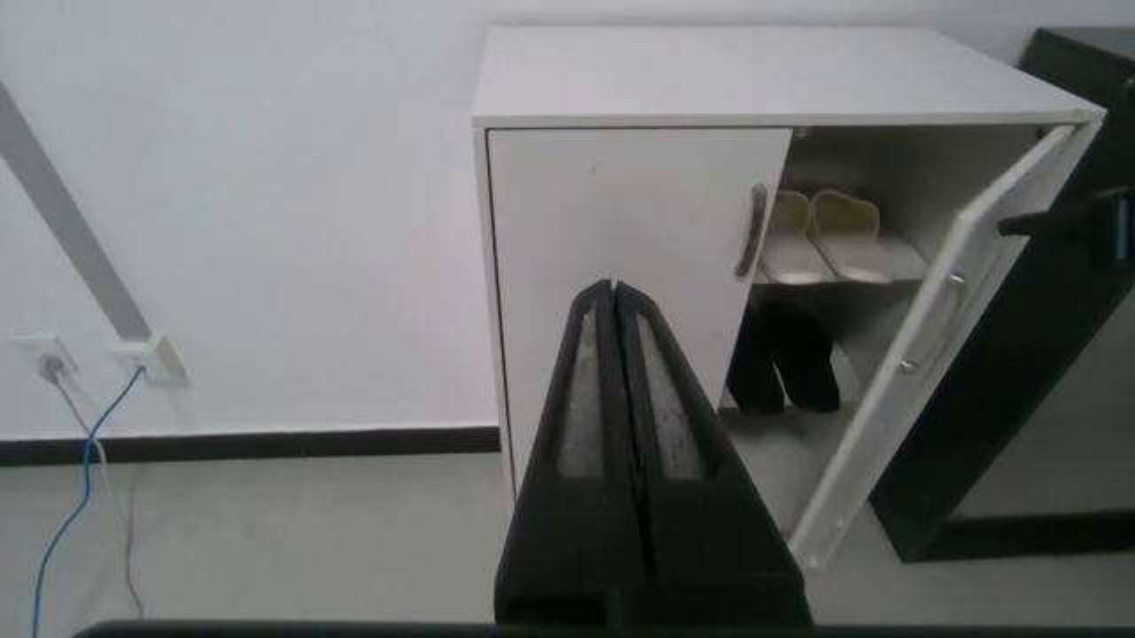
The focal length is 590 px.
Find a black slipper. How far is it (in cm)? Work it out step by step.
Pixel: (798, 335)
Endpoints: (775, 364), (831, 348)
Span in pixels = sqrt((831 - 775)^2 + (364 - 348)^2) = 58 px
True span: about 8.9 cm
Distance = focal length * true span / span in pixels = 590 * 8.9 / 58 = 90.5 cm
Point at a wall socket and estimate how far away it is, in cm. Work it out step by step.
Pixel: (151, 355)
Endpoints: (123, 367), (177, 356)
Span in pixels = sqrt((177 - 123)^2 + (367 - 356)^2) = 55 px
True span: about 8.6 cm
Distance = focal length * true span / span in pixels = 590 * 8.6 / 55 = 92.3 cm
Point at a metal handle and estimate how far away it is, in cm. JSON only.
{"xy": [742, 266], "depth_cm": 55.8}
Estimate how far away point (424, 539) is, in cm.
103.6
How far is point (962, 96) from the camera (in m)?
0.50
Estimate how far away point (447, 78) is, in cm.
70.4
